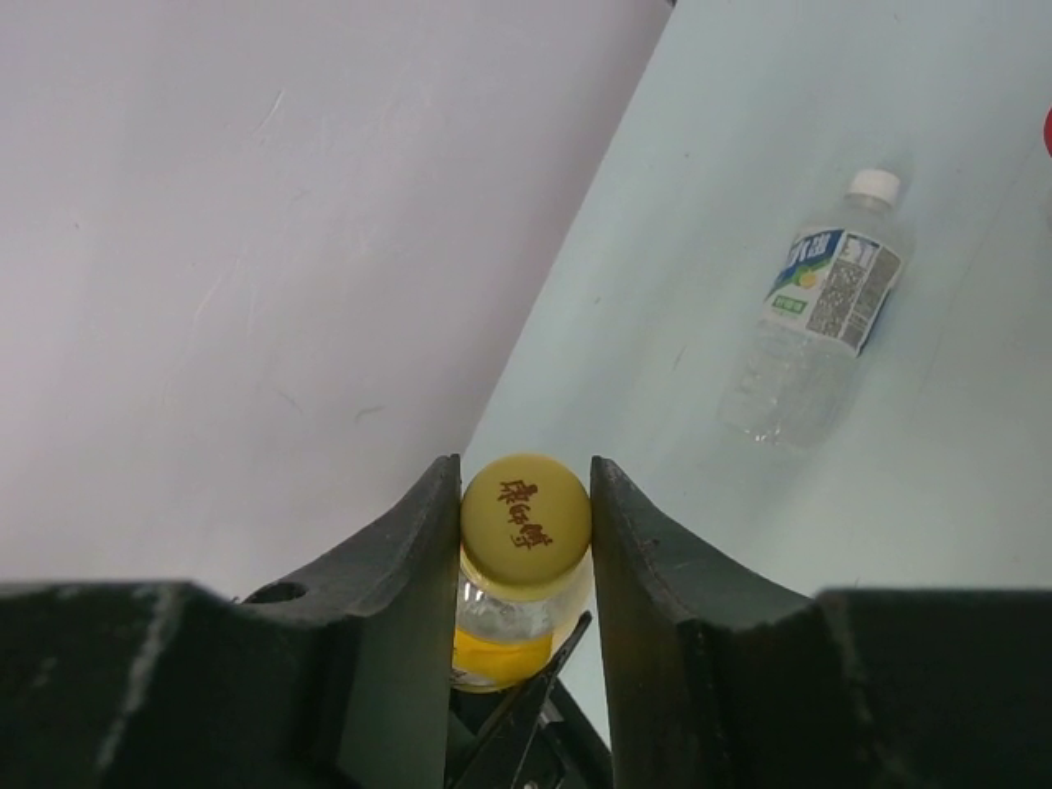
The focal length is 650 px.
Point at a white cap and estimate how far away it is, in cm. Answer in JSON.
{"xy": [875, 184], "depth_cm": 42.5}
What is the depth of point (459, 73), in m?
0.68
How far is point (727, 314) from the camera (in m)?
0.55
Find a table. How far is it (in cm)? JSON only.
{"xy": [921, 526], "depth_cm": 39.5}
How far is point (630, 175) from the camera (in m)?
0.69
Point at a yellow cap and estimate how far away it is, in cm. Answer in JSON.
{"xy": [523, 515], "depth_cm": 13.6}
